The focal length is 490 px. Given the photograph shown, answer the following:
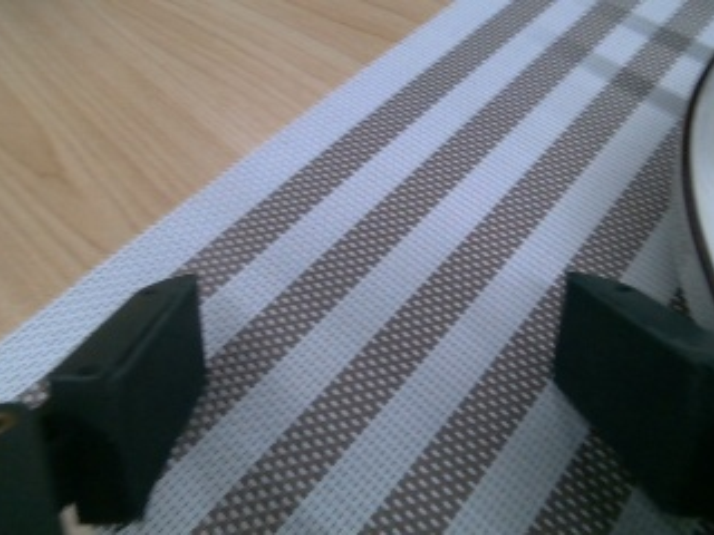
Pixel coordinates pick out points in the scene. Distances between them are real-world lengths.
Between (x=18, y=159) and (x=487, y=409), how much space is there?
5.38 inches

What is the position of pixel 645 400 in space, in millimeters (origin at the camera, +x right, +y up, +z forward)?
(41, -19, 69)

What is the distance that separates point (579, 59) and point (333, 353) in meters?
0.127

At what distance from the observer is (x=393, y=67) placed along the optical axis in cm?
15.3

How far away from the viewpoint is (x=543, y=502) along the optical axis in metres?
0.093

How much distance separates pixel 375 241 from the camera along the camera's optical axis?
0.120 meters

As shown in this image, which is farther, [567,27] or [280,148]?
[567,27]

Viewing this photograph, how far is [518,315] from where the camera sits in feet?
0.367

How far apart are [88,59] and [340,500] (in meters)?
0.150

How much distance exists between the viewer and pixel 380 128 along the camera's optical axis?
0.458 ft

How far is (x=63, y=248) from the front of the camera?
11.6cm

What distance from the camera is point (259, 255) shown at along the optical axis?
0.117 meters

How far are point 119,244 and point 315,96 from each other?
7.1 centimetres

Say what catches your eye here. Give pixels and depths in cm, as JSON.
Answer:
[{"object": "striped placemat", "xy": [404, 224], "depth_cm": 12.3}]

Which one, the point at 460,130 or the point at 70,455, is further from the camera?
the point at 460,130

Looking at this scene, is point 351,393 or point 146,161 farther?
point 146,161

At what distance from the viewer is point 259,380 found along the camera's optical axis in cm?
10.2

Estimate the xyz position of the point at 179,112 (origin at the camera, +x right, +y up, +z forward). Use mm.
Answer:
(-52, 46, 141)
